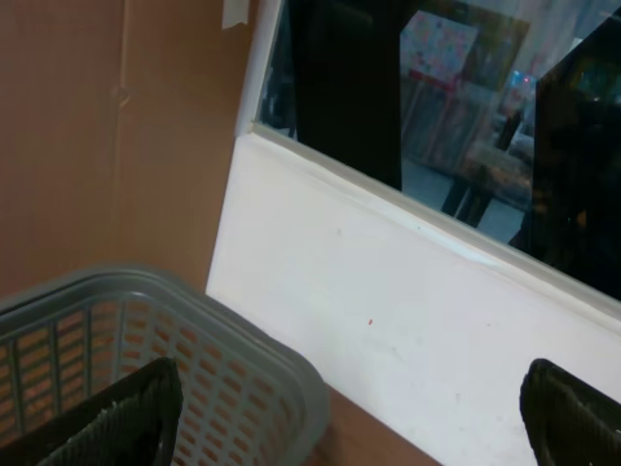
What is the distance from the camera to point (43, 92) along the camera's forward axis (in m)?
0.463

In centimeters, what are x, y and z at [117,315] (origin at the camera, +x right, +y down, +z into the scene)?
(-21.3, 9.1, 48.4)

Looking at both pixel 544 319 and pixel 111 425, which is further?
pixel 544 319

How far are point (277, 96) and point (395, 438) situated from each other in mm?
624

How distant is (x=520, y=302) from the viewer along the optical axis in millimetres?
556

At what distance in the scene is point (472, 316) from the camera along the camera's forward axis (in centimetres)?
59.9

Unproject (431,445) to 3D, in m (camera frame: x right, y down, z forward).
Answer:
(0.206, 0.362, 0.693)

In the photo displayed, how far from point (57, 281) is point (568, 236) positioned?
60.0 cm

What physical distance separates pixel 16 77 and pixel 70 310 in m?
0.235

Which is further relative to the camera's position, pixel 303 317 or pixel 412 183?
pixel 303 317

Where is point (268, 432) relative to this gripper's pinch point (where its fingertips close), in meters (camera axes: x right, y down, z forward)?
(-0.050, 0.173, 0.343)

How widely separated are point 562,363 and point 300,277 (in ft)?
1.419

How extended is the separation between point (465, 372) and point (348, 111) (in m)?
0.445

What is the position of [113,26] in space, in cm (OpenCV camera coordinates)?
(-22.0, -23.2, 48.9)

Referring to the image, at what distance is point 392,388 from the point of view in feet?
2.328

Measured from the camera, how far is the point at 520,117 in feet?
1.726

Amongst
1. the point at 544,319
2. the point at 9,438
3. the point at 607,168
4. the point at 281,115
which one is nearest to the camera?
the point at 9,438

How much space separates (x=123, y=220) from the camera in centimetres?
62.8

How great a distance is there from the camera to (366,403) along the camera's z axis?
0.748 meters

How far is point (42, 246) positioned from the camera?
0.540 meters

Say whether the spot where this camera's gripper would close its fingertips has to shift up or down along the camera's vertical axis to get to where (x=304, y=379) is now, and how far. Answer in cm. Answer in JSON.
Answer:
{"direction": "down", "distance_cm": 10.9}

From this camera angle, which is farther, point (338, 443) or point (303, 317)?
point (303, 317)

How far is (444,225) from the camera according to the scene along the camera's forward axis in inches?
23.88

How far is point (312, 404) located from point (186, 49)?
1.578 ft

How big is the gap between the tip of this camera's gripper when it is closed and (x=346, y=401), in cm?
71.6

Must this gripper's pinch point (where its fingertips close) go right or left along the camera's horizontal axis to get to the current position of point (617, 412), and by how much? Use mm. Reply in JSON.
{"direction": "right", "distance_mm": 42}

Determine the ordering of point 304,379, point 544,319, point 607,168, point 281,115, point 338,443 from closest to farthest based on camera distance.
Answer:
point 304,379
point 607,168
point 544,319
point 338,443
point 281,115
